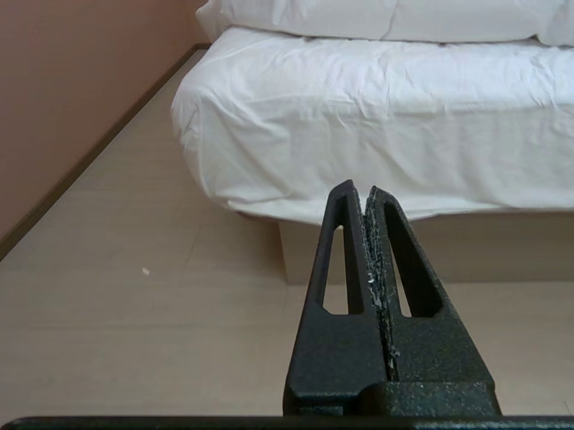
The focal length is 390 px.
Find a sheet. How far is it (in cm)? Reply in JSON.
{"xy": [519, 124], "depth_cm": 68.6}
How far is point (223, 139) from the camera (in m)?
0.734
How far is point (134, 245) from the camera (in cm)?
116.1
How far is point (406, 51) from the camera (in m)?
0.779
